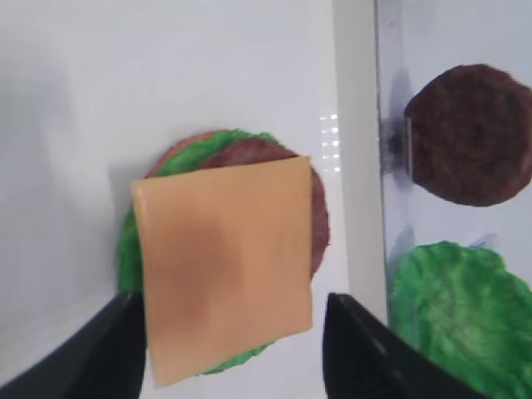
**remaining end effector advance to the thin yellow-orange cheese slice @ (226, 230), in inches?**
2.9 inches

